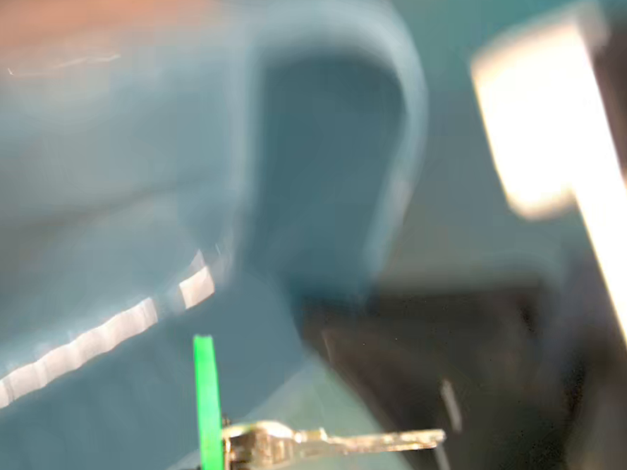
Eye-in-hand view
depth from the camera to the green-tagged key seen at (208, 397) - 80mm.
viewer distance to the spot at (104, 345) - 191mm.
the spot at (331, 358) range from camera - 191mm.
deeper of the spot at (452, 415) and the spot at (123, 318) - The spot at (123, 318).
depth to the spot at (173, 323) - 207mm.
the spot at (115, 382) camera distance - 192mm.
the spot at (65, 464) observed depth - 180mm.
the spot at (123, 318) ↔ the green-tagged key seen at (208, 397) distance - 134mm.
